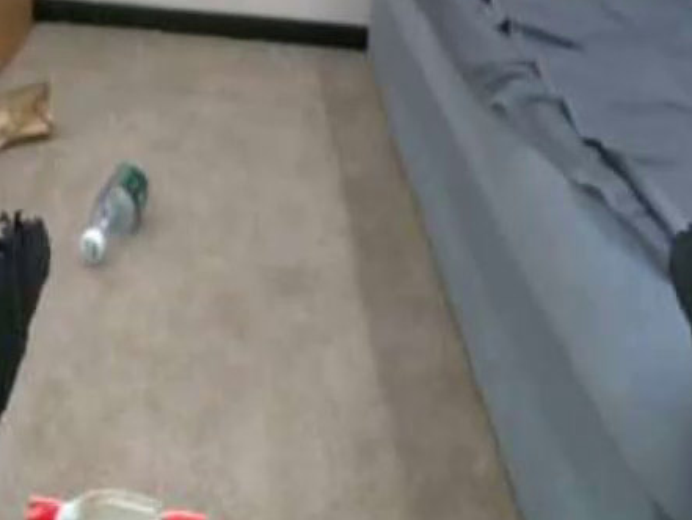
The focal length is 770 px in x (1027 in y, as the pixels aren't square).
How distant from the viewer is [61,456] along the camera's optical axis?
77.6cm

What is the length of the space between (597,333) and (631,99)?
274 mm

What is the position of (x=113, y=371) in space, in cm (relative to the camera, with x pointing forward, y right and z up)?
(88.5, -27.6, -9.9)

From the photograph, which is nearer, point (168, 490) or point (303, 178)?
point (168, 490)

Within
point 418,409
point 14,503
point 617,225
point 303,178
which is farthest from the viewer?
point 303,178

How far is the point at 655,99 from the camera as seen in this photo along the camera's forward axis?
0.792m

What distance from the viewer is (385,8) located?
4.998 ft

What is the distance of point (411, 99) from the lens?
1.281 meters

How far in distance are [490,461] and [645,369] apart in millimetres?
362

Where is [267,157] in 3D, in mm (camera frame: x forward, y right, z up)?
(1384, -146, 140)

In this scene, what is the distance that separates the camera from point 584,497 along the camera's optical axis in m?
0.641

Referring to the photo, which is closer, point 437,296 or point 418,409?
point 418,409

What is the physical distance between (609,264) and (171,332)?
56.7 cm

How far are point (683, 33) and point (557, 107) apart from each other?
371 mm

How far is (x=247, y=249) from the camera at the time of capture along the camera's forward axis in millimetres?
1141

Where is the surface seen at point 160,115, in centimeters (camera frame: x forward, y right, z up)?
(146.4, -36.4, 21.2)

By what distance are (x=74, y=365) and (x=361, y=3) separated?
121.7 cm

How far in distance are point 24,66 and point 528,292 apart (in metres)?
1.231

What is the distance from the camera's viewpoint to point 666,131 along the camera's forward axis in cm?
72.2

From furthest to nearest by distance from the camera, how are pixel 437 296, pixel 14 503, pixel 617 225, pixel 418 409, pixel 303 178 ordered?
pixel 303 178
pixel 437 296
pixel 418 409
pixel 14 503
pixel 617 225

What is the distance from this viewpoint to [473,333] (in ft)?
3.136

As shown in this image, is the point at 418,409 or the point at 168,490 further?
the point at 418,409

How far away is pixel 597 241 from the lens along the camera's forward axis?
1.980 ft
